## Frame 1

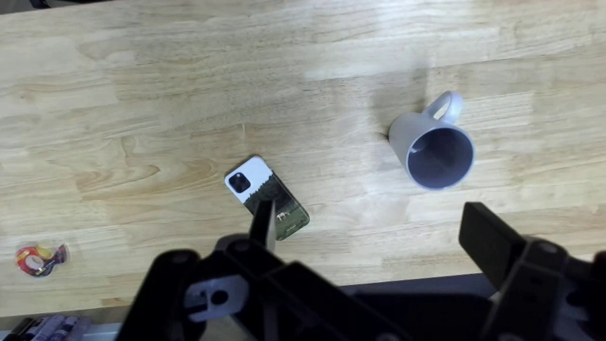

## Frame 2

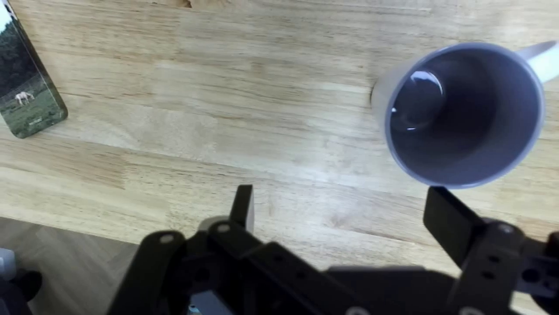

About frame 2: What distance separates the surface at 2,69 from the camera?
34.8 cm.
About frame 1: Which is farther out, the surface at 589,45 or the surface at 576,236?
The surface at 576,236.
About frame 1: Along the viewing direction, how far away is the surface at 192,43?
49.8 cm.
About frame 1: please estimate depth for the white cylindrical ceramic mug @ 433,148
52.7 cm.
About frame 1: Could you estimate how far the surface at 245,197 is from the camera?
57.3 cm.
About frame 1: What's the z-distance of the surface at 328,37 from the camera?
49.5 cm.
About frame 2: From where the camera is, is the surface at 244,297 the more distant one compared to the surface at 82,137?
No.
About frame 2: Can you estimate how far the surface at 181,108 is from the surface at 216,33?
8.6 cm.
